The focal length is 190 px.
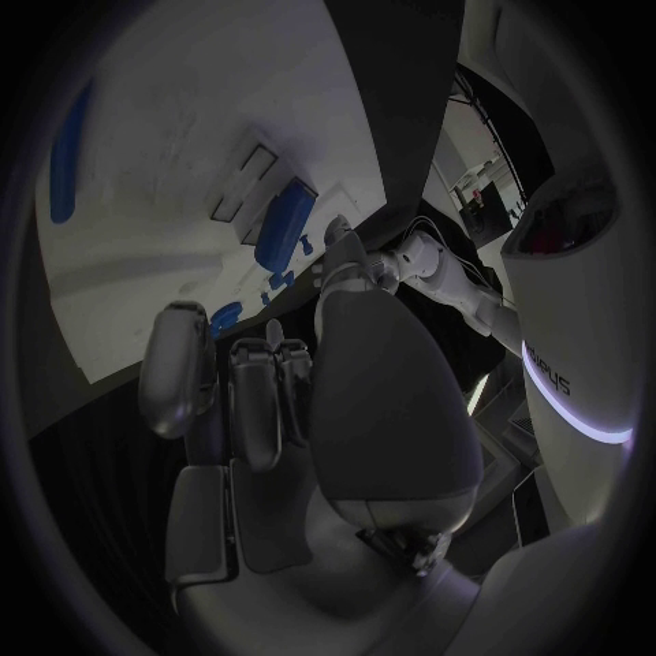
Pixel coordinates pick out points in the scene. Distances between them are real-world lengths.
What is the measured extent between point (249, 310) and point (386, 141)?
37.3cm

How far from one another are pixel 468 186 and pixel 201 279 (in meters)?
1.962

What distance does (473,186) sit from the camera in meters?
1.148

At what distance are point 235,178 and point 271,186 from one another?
2.7cm

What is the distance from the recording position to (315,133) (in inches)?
4.07

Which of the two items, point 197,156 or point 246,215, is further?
point 246,215

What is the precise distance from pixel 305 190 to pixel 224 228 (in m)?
0.075

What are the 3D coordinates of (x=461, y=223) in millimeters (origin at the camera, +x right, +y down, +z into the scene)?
(1082, -655, 1115)

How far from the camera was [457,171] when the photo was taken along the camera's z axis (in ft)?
3.084

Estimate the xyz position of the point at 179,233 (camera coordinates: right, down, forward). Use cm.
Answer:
(-10.6, -5.6, 10.6)

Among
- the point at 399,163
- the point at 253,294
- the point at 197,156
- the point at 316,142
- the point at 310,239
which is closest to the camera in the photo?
the point at 197,156

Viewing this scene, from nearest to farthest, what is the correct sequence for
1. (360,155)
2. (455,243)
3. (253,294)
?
(360,155) < (253,294) < (455,243)

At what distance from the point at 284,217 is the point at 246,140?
0.053 metres

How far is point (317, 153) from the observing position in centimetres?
12.3

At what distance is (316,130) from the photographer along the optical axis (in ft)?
0.333

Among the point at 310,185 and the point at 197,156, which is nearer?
the point at 197,156

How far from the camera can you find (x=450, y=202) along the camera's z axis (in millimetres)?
1111

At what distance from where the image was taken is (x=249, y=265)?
22.6 cm

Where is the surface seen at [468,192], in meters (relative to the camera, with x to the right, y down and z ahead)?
(1.358, -1.019, 1.226)

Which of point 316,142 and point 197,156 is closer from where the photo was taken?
point 197,156

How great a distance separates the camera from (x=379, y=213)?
1.074 feet

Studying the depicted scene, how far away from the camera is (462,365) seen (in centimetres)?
121.2

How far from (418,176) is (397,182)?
6.4 cm
